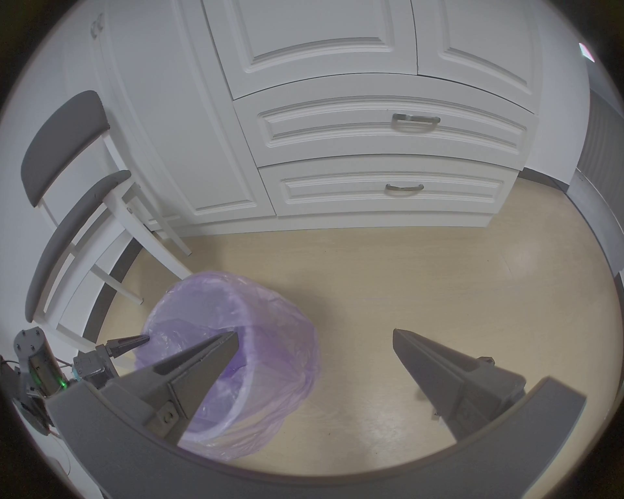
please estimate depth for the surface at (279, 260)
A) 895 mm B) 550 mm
B
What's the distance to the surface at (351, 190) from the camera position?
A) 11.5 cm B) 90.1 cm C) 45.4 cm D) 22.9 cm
C
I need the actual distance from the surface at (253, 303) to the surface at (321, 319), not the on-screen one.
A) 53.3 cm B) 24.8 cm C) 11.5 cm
B
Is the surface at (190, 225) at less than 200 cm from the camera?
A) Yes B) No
A
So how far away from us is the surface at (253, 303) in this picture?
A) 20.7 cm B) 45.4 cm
A
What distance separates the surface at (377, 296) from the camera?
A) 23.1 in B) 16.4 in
B
